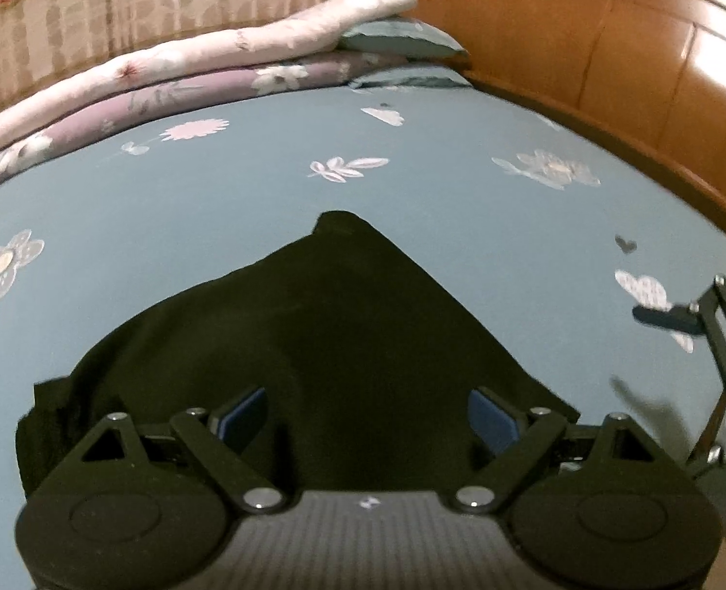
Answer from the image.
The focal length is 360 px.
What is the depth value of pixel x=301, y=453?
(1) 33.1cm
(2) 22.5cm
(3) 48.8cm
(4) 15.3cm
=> 4
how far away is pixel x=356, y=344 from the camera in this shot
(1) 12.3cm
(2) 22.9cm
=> 2
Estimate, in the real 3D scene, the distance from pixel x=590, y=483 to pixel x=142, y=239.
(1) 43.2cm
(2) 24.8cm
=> 1
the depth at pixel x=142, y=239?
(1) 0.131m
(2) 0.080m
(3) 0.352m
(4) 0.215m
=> 3
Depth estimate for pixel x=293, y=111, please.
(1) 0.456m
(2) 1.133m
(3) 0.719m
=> 3
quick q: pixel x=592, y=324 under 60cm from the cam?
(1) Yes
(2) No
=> 1
